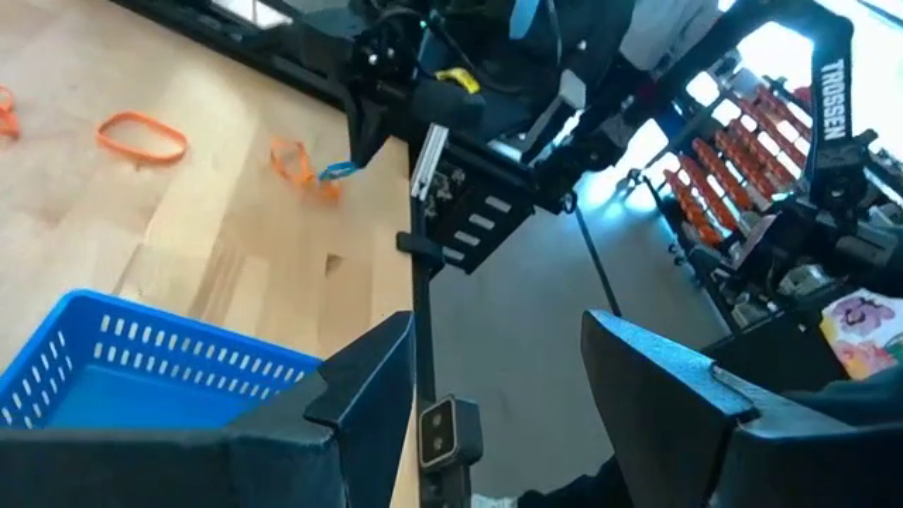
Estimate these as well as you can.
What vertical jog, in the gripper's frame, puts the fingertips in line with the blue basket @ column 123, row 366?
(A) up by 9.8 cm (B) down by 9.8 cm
B
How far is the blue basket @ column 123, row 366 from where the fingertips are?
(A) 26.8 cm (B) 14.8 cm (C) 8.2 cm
A
